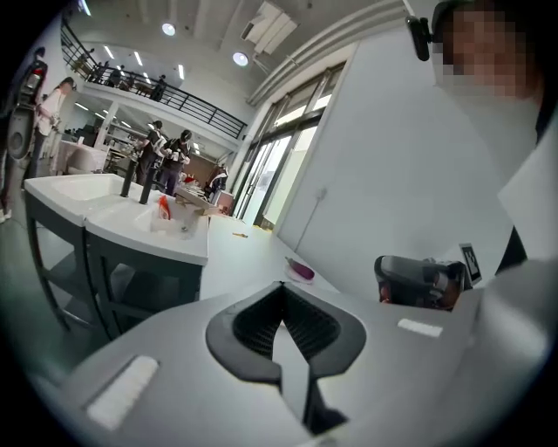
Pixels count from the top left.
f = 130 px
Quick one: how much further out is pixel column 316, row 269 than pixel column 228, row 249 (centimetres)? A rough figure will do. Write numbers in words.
thirty centimetres
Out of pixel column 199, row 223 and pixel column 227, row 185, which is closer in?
pixel column 199, row 223
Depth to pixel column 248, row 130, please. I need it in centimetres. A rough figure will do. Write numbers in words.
three hundred ninety-five centimetres
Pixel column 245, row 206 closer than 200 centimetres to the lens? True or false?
false
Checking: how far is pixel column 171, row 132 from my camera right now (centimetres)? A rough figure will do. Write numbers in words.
three hundred fifty-five centimetres
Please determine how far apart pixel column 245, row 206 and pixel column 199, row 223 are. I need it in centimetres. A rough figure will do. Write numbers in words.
two hundred twenty-five centimetres
